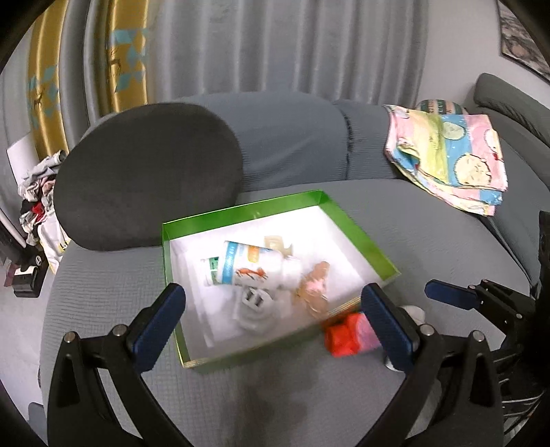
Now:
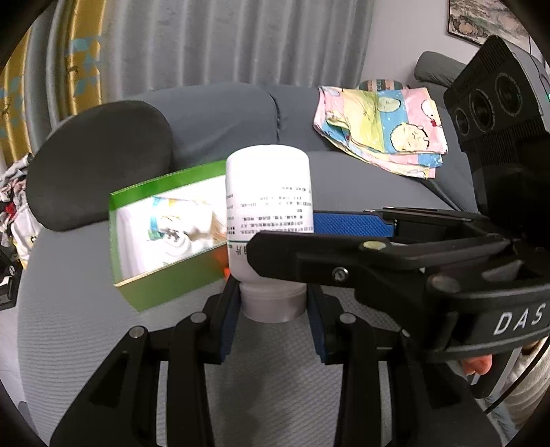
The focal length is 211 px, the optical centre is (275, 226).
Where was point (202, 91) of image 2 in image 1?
[270, 101]
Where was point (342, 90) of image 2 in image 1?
[407, 111]
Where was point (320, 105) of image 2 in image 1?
[392, 128]
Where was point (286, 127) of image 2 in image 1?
[358, 150]
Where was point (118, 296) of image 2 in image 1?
[173, 352]
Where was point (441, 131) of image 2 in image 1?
[503, 166]
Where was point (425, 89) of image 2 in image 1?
[486, 117]
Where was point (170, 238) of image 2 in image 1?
[250, 299]
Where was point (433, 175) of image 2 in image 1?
[492, 213]
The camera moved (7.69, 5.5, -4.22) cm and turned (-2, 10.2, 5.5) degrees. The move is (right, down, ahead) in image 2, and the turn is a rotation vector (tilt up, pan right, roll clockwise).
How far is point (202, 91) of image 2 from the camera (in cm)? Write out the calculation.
In image 1: (270, 101)
Lens distortion: too large to triangulate
Estimated depth: about 47.4 cm
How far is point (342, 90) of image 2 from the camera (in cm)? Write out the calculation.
In image 1: (407, 111)
Lens distortion: too large to triangulate
Estimated depth: about 70.1 cm
